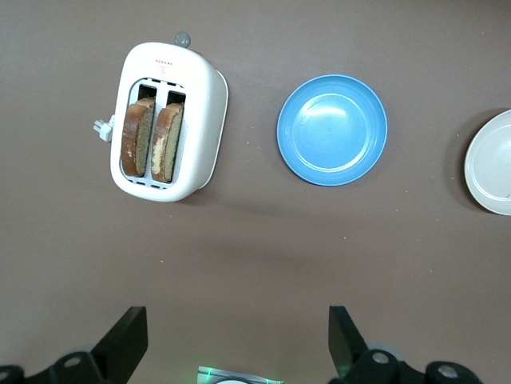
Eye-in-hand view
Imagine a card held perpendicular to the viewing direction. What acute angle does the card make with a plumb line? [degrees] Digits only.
79

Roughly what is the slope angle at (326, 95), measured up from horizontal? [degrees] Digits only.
12

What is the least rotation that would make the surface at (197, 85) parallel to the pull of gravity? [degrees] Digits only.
84

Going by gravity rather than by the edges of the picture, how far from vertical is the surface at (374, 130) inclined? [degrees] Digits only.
73

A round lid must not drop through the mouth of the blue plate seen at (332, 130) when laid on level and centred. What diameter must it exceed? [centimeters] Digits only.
18.6

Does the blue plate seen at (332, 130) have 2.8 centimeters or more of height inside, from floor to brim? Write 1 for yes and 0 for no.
0

